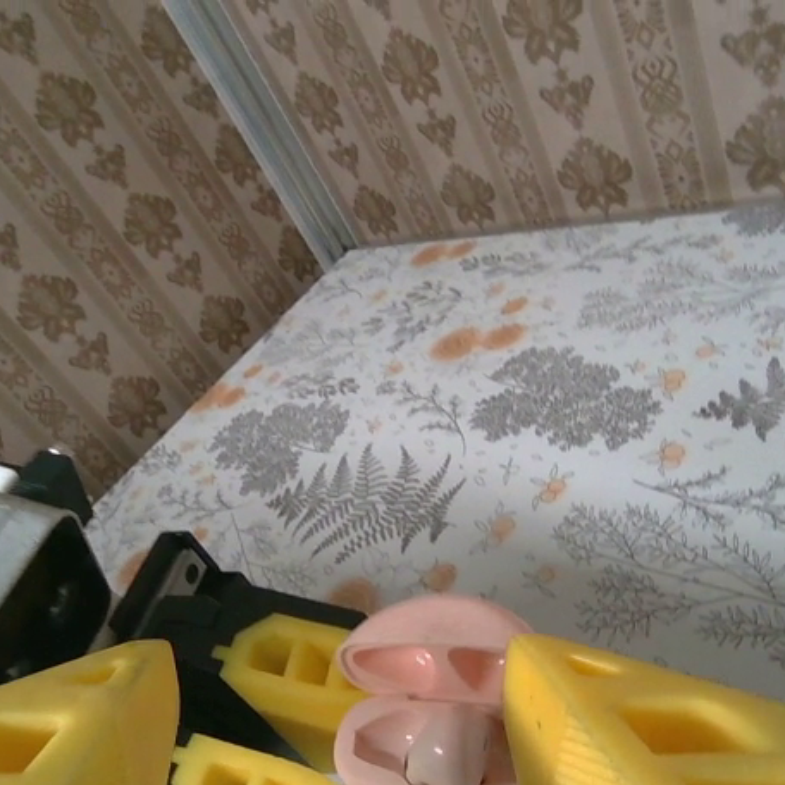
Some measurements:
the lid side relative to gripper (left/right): Right.
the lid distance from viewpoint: 5 inches.
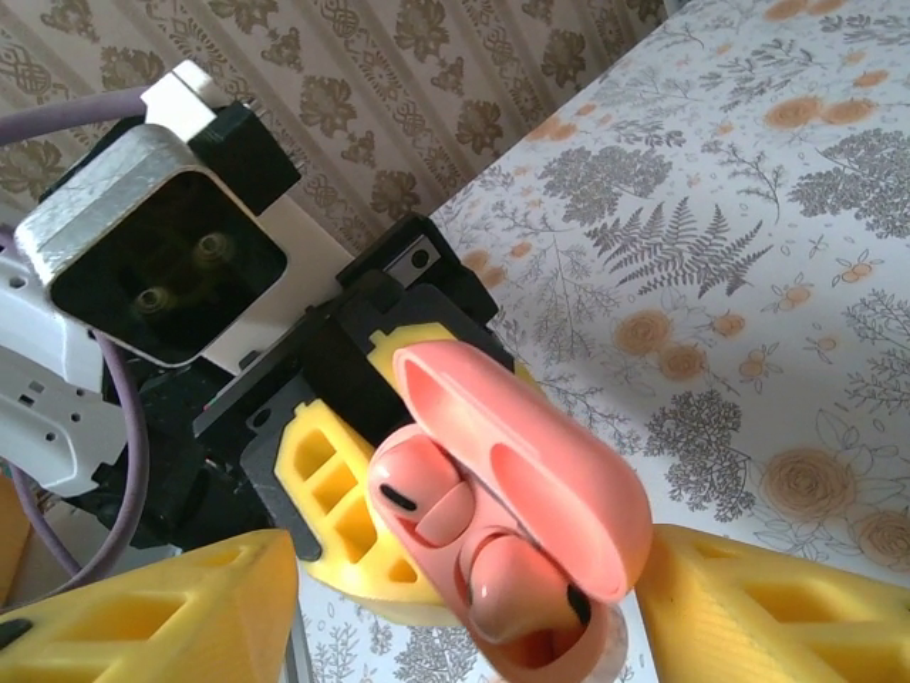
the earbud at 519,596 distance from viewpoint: 3 inches.
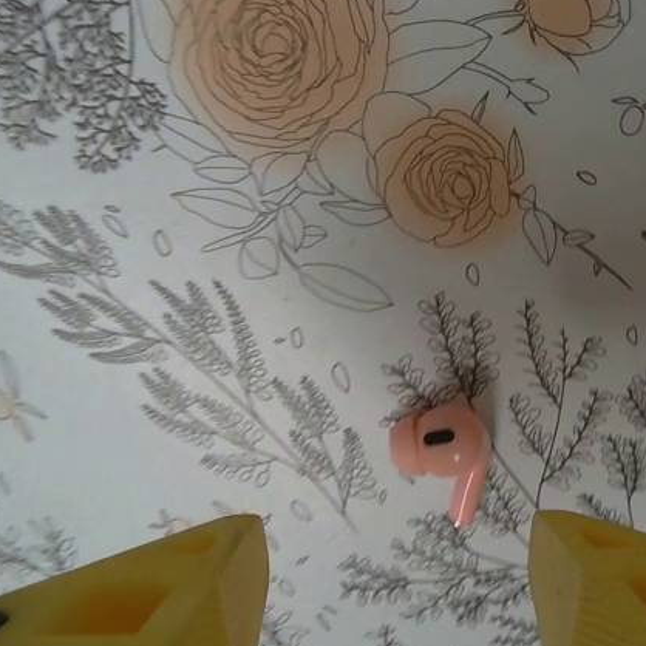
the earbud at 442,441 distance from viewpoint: 5 inches.
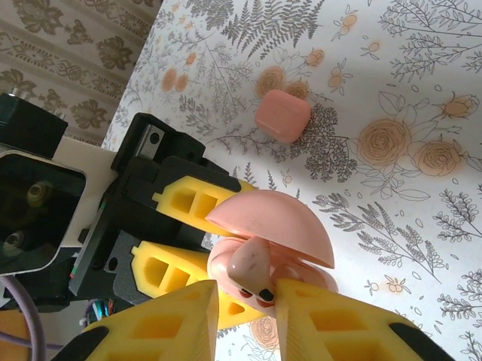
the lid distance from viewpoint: 4 inches.
